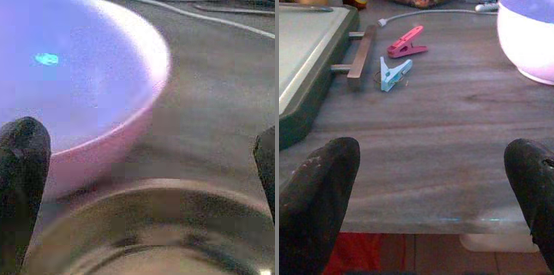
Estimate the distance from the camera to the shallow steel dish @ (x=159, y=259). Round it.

6 in

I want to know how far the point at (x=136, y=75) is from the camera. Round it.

7 in

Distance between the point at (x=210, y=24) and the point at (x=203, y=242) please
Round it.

9 in

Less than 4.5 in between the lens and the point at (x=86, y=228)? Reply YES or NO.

NO

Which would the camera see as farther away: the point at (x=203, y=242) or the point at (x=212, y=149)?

the point at (x=212, y=149)

